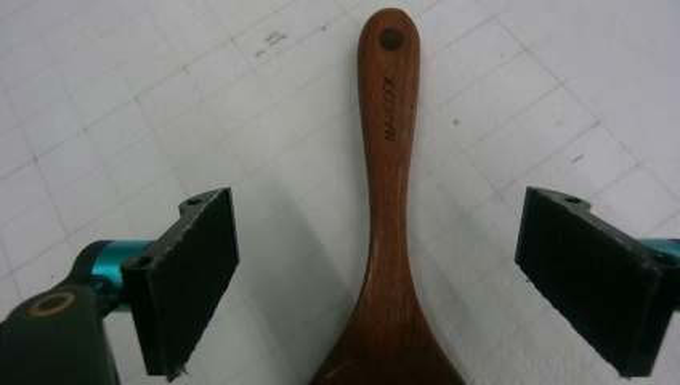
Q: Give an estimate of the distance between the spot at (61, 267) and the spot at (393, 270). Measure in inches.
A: About 4.9 in
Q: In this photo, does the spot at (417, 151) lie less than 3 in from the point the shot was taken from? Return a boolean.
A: False
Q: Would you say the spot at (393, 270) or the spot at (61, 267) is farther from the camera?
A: The spot at (61, 267)
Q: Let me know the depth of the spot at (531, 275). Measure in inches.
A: About 3.4 in
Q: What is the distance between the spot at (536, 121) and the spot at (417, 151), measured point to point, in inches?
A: About 1.8 in
